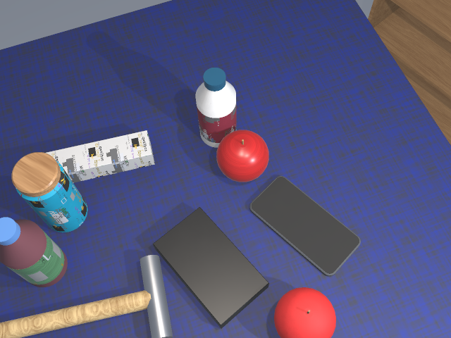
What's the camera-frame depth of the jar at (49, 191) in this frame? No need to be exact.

64 centimetres

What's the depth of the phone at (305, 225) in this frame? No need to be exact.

74 centimetres

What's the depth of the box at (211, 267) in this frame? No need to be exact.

70 centimetres

